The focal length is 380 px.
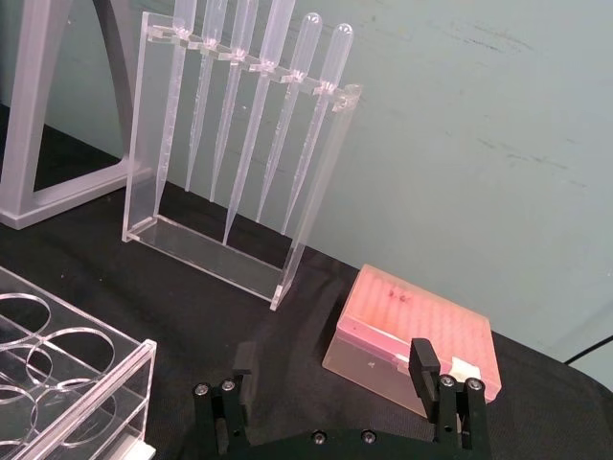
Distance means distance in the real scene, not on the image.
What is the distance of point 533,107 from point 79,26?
0.865 m

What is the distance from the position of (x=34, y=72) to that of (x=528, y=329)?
0.811 m

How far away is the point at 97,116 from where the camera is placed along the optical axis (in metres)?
0.844

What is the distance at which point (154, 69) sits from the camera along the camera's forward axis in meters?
0.277

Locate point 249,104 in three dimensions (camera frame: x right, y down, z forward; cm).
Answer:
(-10.6, -23.8, 71.1)

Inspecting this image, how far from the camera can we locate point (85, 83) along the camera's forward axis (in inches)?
32.23

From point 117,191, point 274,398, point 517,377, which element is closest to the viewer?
point 274,398

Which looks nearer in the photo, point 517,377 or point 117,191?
point 517,377

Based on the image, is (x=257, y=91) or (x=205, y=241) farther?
(x=205, y=241)

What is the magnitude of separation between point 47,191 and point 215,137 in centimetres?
45.1

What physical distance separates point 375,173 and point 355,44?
0.214 metres

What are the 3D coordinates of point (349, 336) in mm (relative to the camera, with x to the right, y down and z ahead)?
(30, 74, 262)

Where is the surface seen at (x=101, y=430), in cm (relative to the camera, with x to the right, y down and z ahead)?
(-9.2, 9.0, 16.8)

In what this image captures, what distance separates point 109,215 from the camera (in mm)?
366

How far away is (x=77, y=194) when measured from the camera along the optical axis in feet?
1.176

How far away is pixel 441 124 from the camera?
1.989 ft

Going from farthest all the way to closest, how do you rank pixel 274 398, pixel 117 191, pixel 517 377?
pixel 117 191 → pixel 517 377 → pixel 274 398

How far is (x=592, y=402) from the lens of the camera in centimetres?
33.7

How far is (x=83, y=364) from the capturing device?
0.196m

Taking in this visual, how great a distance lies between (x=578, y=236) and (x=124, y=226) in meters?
0.665

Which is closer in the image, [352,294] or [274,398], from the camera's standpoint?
[274,398]

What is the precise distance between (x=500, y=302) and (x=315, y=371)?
550 millimetres

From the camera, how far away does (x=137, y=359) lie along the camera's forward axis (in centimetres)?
15.7
